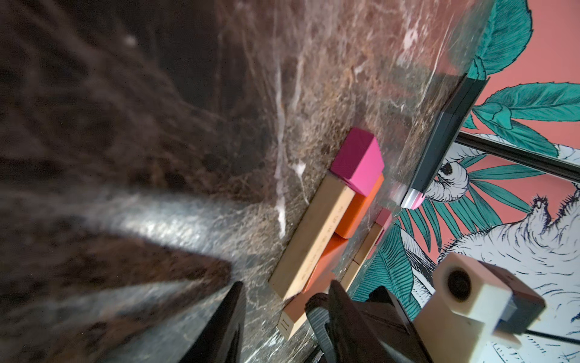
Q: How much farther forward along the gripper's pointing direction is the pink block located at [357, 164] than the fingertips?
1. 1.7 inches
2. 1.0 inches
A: 1
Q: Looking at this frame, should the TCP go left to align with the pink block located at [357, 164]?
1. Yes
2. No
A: 2
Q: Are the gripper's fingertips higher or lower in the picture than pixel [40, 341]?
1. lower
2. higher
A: 2
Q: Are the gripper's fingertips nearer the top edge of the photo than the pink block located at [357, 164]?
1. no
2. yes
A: 1
